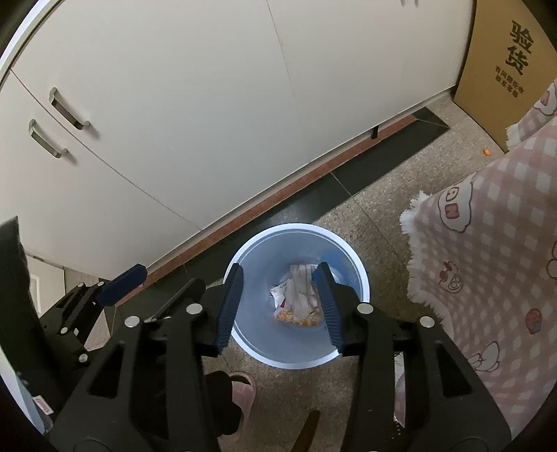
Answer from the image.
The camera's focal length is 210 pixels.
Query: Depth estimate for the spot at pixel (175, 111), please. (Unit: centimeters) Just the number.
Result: 30.4
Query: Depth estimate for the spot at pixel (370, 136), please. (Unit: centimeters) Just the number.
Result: 68.7
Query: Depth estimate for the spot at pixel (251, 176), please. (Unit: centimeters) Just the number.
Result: 54.9
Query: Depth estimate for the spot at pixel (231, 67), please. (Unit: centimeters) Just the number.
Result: 29.1
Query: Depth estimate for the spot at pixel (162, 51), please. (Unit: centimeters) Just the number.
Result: 20.6
